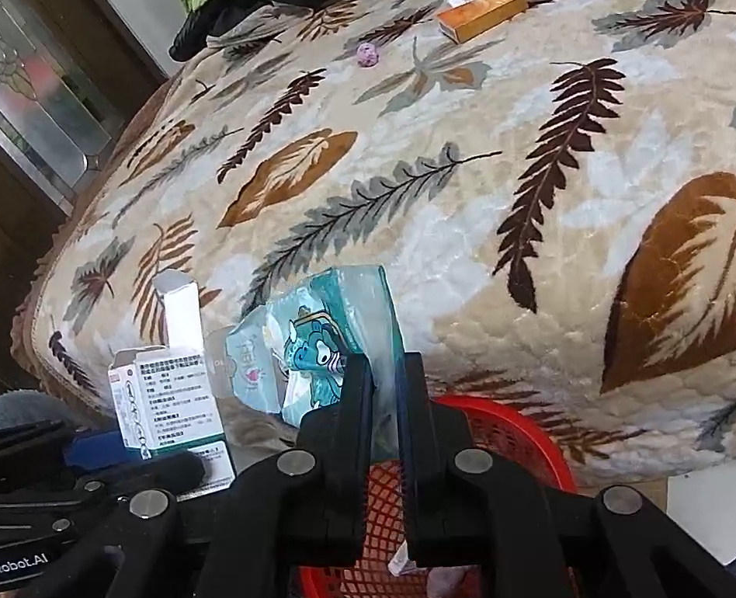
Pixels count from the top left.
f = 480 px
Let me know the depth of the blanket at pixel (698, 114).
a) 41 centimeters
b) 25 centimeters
b) 25 centimeters
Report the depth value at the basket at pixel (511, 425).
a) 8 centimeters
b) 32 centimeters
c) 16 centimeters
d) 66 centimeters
b) 32 centimeters
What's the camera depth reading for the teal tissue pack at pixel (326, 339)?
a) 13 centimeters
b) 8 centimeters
a) 13 centimeters
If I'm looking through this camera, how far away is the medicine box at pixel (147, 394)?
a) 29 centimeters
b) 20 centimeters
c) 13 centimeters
b) 20 centimeters
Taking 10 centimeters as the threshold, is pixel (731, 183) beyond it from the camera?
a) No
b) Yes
b) Yes
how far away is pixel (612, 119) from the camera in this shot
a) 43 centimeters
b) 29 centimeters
b) 29 centimeters
